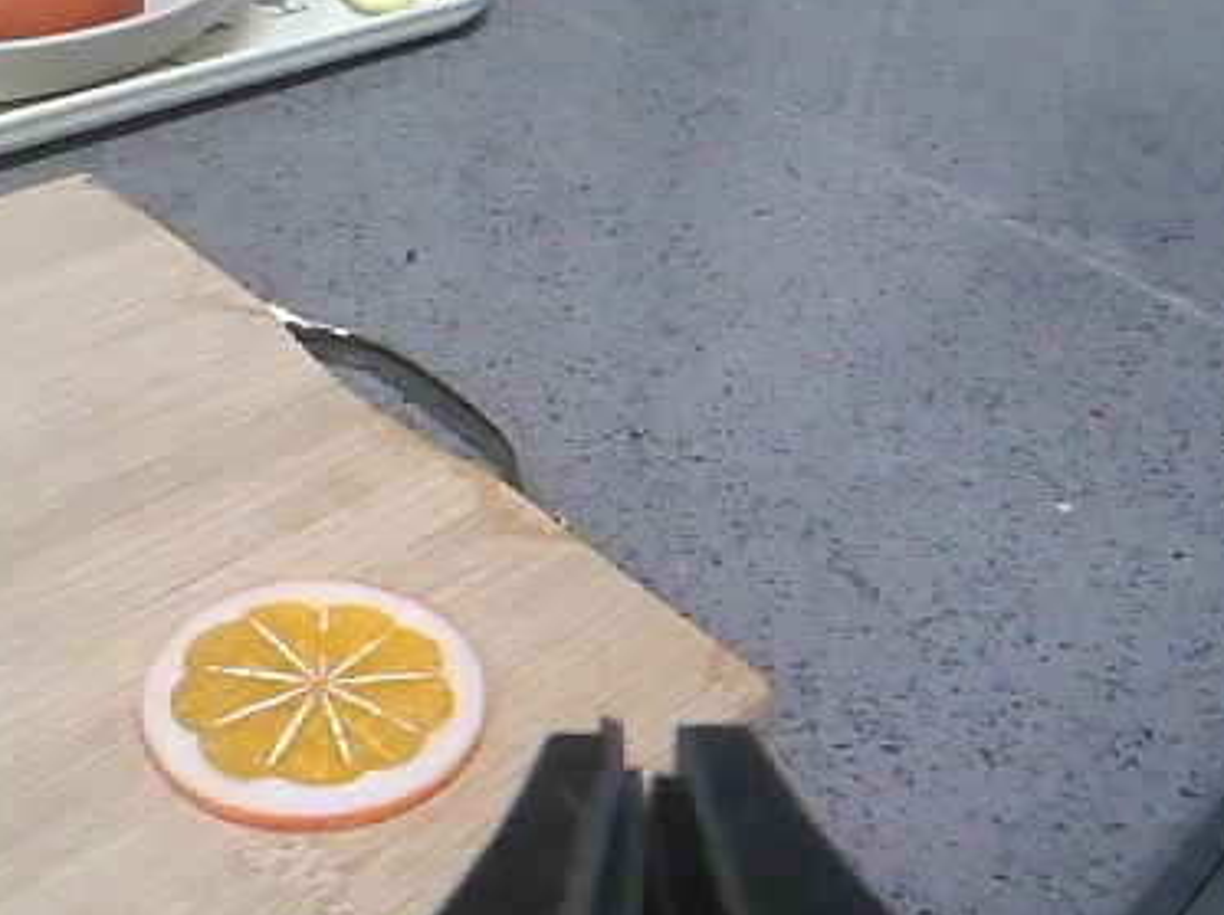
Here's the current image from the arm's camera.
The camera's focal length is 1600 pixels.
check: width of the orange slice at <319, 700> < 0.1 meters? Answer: yes
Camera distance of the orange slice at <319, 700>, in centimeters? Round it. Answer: 28
